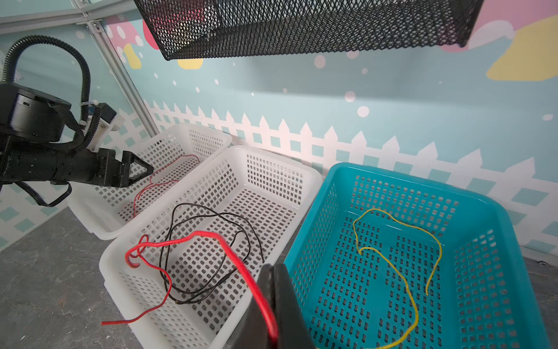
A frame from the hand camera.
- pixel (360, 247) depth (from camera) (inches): 15.2
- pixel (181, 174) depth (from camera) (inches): 24.8
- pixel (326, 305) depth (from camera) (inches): 12.7
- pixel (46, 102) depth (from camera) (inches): 11.0
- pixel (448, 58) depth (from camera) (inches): 11.4
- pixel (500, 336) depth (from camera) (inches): 8.9
